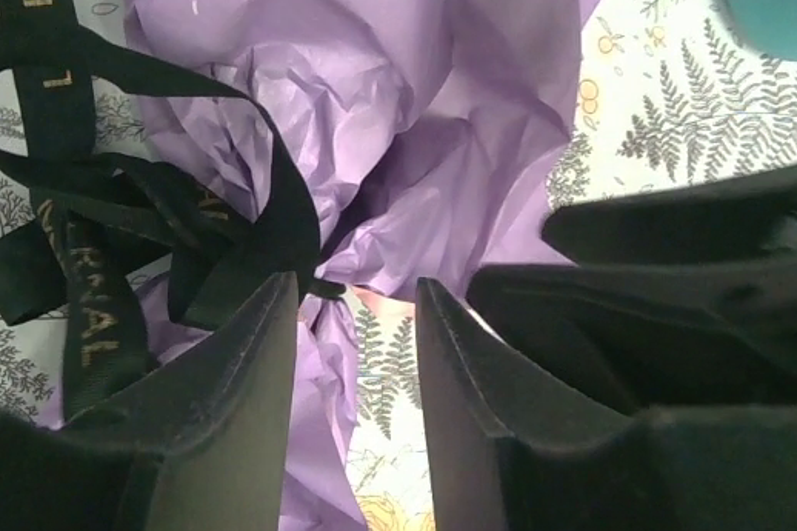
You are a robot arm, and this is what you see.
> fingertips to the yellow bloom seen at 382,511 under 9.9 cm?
no
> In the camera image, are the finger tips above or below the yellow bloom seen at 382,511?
above
